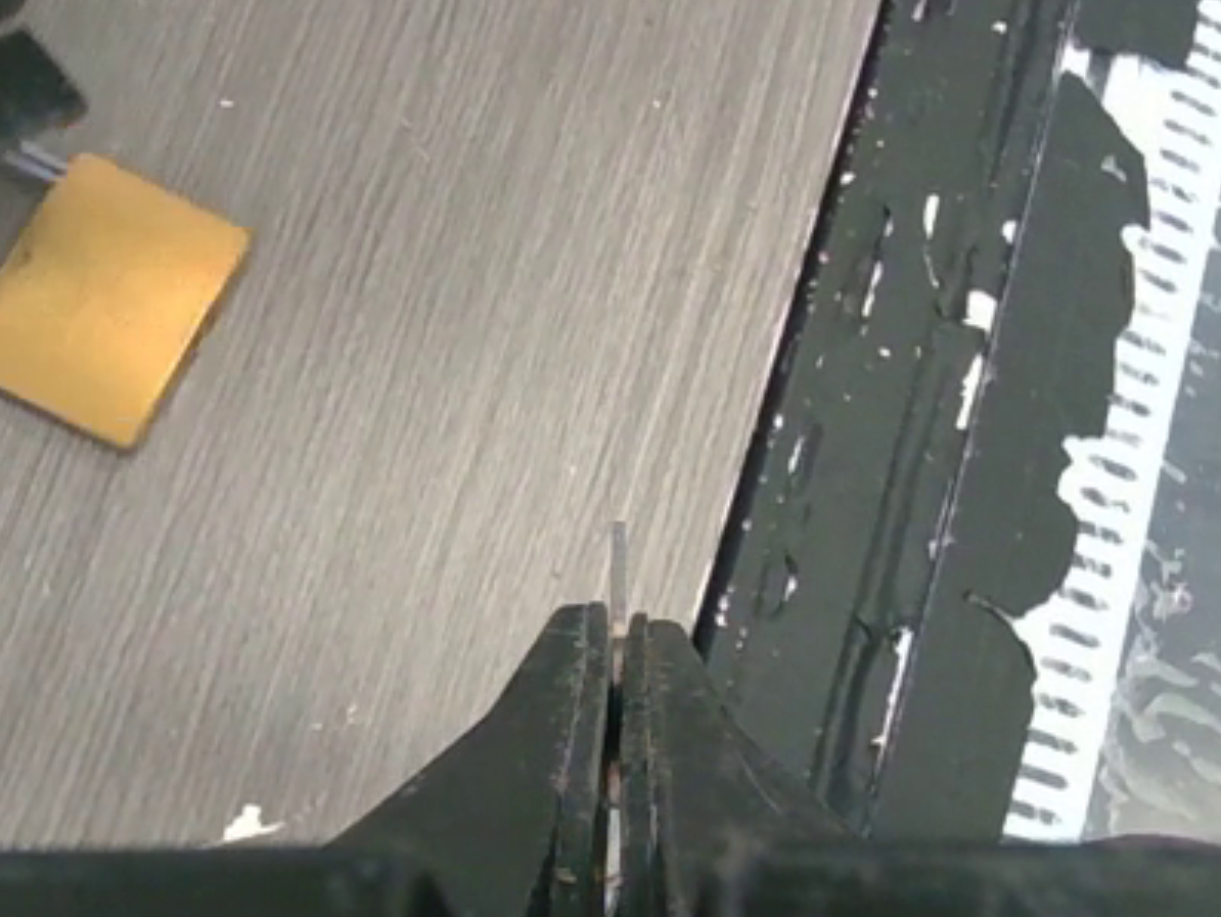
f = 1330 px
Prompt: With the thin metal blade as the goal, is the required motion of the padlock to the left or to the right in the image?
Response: right

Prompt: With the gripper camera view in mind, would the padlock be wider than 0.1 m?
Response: No.

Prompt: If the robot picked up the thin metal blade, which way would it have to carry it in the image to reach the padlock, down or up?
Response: up

